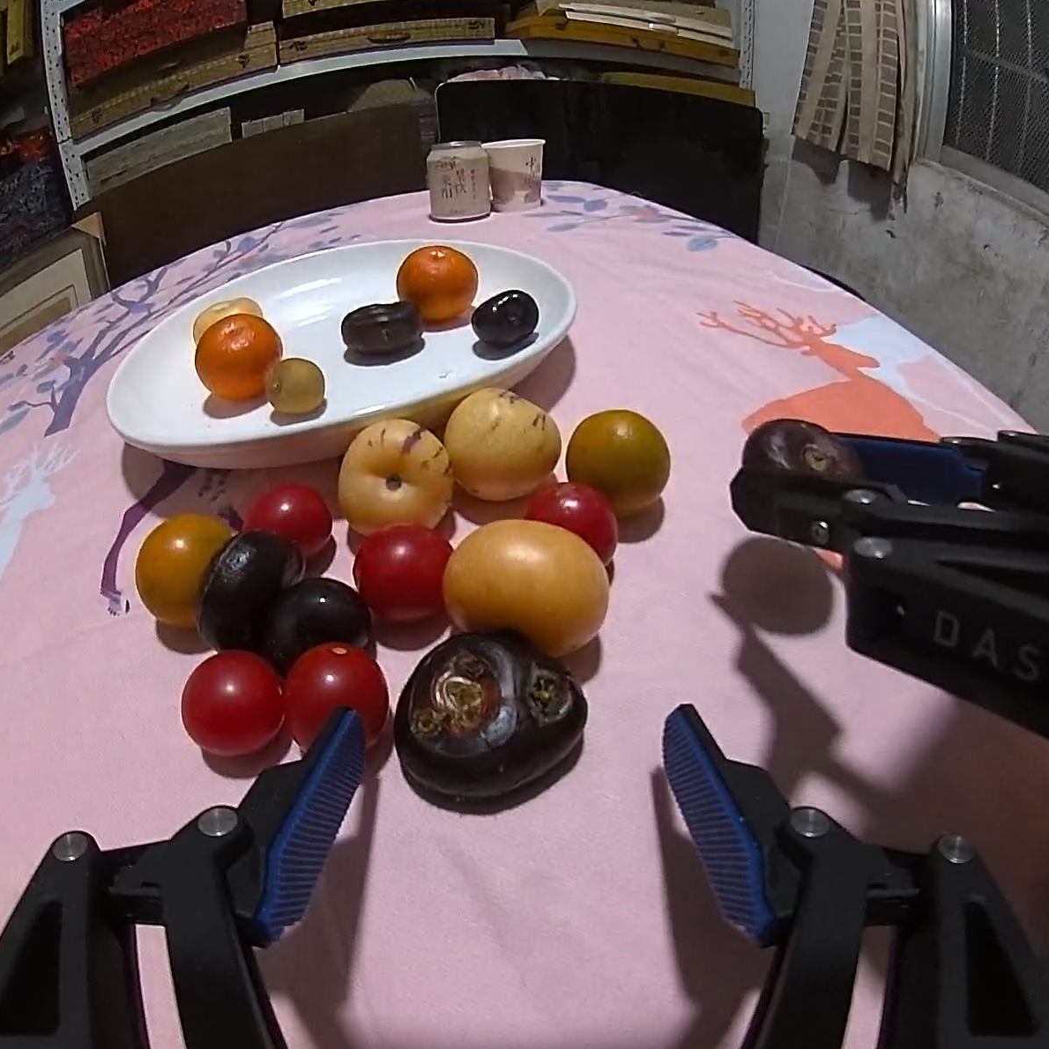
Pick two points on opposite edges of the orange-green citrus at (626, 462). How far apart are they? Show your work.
True size ≈ 3.6 cm
Opposite edges: (576, 426), (663, 490)
Apparent size = √((663 − 576)² + (490 − 426)²) = 108 px
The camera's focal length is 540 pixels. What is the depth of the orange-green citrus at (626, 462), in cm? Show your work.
Distance = focal length × true size / apparent size = 540 × 3.6 / 108 = 18.0 cm
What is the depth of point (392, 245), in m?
0.327
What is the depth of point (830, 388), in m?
0.253
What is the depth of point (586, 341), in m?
0.279
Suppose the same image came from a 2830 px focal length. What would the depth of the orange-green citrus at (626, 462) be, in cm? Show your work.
Distance = focal length × true size / apparent size = 2830 × 3.6 / 108 = 94.3 cm
